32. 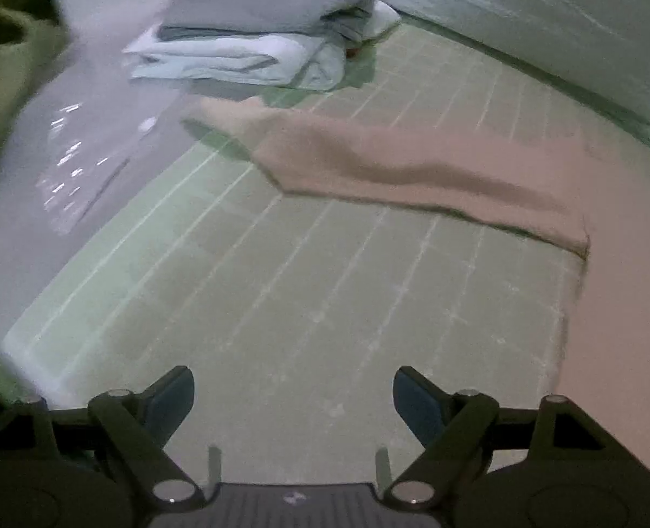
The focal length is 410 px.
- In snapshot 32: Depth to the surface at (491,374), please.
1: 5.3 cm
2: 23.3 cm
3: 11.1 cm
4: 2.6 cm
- 2
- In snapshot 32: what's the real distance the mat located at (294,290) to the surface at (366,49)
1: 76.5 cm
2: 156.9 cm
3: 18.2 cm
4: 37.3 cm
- 4
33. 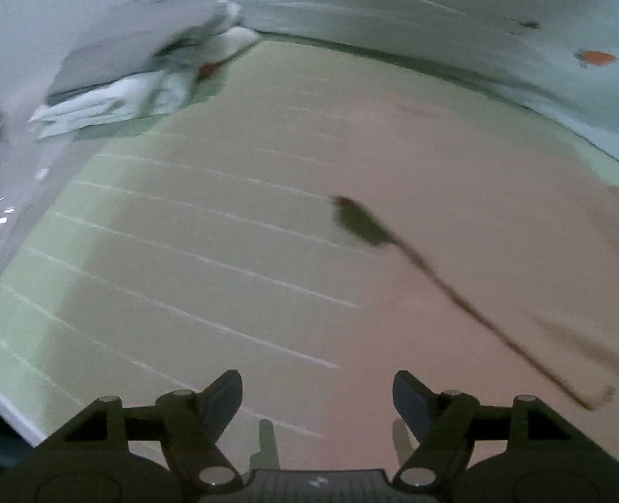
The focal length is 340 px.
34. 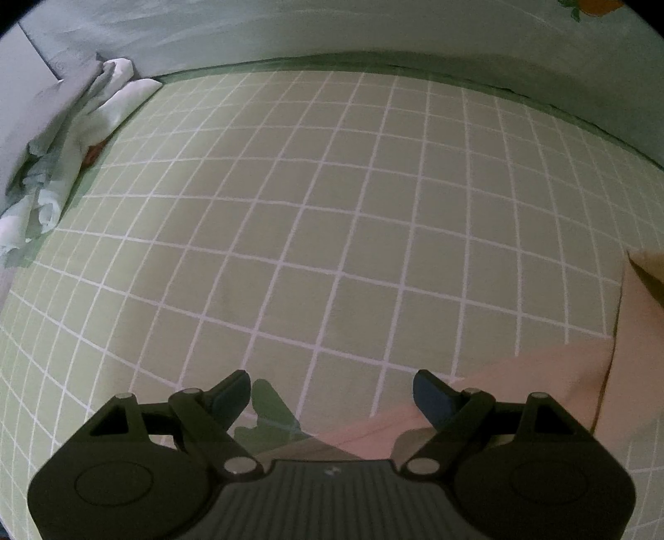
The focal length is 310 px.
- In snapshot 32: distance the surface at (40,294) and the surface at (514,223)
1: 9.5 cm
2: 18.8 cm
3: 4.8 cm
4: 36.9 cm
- 4
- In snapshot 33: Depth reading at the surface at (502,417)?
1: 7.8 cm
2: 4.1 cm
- 1
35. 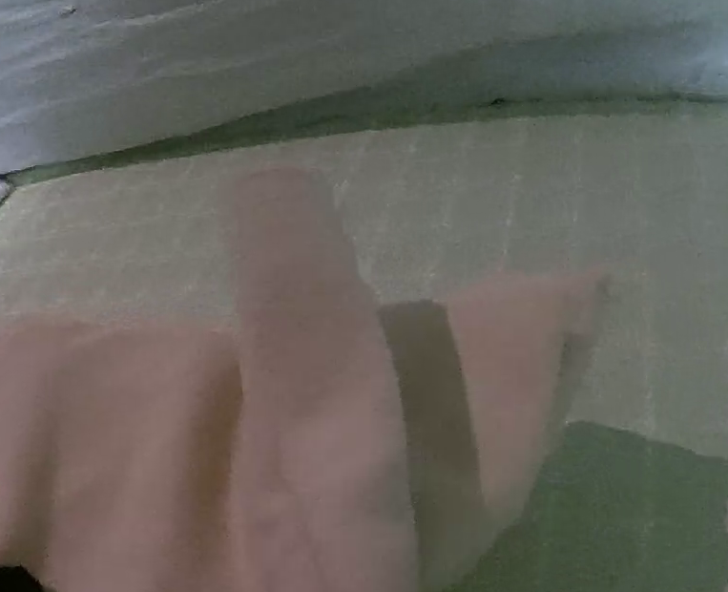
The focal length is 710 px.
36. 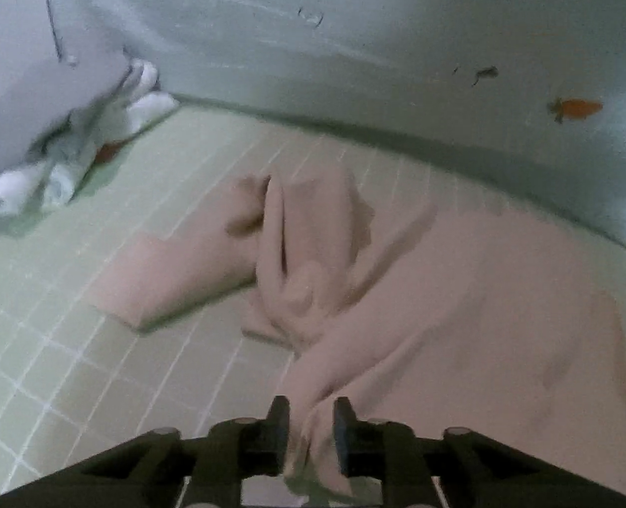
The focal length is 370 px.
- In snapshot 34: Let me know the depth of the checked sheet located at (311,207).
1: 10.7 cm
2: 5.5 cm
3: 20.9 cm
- 3
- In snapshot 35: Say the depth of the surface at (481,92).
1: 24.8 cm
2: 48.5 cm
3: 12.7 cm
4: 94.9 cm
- 2
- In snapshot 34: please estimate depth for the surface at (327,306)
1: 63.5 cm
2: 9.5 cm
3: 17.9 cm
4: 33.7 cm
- 3
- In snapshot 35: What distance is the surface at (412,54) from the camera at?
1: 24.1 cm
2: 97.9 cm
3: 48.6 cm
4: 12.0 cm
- 3
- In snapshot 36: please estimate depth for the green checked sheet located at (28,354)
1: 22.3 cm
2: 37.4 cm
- 1
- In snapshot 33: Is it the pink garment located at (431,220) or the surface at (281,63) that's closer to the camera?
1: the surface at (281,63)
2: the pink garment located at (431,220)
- 2
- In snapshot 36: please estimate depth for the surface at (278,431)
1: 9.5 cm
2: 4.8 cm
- 1
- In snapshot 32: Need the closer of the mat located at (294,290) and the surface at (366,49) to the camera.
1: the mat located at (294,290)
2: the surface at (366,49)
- 1
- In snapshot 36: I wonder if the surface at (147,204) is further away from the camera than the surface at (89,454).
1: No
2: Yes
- 2
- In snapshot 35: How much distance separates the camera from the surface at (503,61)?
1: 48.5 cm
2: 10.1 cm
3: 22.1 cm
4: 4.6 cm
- 1
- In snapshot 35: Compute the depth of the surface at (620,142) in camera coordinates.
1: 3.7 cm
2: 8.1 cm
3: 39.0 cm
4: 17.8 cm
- 3
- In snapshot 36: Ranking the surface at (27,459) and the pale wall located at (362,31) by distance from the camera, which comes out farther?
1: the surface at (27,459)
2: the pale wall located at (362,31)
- 2
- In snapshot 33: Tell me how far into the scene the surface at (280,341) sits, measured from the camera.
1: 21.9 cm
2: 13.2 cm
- 1
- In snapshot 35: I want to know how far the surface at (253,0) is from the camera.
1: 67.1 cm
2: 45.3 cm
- 2
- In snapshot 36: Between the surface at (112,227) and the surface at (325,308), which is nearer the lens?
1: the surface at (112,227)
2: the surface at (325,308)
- 2
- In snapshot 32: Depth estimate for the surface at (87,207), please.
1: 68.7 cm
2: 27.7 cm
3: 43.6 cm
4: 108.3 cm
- 2
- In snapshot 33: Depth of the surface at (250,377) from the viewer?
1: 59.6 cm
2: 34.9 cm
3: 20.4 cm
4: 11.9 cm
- 3
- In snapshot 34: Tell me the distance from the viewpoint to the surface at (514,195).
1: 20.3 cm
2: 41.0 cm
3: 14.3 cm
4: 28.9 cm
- 1
